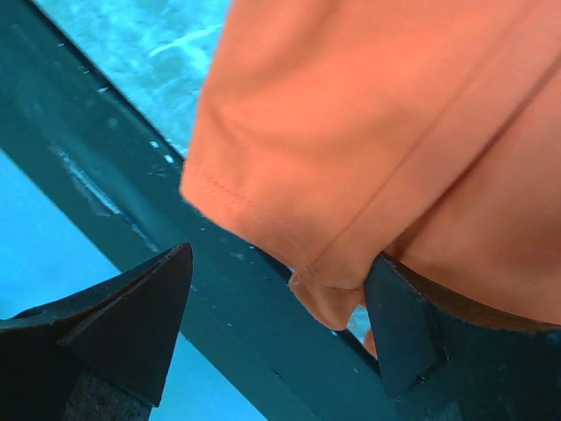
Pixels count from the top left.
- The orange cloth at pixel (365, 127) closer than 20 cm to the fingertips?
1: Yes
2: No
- 1
